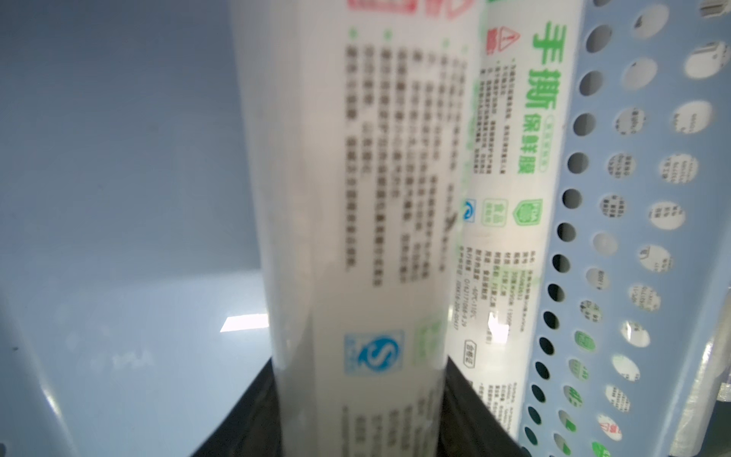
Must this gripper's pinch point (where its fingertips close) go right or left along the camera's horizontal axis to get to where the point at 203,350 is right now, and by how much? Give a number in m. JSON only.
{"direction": "left", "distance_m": 0.075}

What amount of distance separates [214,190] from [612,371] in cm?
16.9

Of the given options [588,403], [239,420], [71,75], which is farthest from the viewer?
[588,403]

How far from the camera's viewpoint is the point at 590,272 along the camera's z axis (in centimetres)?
9.9

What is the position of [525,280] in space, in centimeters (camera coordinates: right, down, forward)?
(6.4, 2.2, 10.1)

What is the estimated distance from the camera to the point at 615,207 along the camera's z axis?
0.288 ft

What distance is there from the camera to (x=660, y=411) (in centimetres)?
8.5

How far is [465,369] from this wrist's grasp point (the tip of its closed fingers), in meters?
0.049

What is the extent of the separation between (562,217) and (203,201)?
0.487 feet

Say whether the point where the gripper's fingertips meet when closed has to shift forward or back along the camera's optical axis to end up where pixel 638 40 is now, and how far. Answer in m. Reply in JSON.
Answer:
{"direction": "back", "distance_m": 0.017}

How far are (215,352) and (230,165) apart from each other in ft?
0.277

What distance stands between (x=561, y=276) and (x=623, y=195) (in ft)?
0.131

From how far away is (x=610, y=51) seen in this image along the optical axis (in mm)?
84

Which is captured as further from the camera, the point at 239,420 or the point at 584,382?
the point at 584,382

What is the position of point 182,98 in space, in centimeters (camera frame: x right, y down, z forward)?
(-6.7, -4.3, 9.5)

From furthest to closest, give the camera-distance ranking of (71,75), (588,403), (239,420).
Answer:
(588,403), (71,75), (239,420)

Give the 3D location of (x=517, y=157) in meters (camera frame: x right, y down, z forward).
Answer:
(0.055, -0.021, 0.091)

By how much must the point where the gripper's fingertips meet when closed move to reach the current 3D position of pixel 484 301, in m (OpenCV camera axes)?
(0.049, -0.020, 0.007)

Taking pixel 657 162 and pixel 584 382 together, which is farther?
pixel 584 382

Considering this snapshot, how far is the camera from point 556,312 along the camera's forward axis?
0.379 ft

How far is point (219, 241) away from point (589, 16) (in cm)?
16.1

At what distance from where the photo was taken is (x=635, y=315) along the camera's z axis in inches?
3.43

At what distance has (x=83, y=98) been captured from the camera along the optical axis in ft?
0.289

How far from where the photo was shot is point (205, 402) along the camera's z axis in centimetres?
12.8

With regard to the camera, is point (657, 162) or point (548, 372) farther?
point (548, 372)

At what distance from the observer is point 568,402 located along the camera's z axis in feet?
0.381

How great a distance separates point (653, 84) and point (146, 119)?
0.552 feet
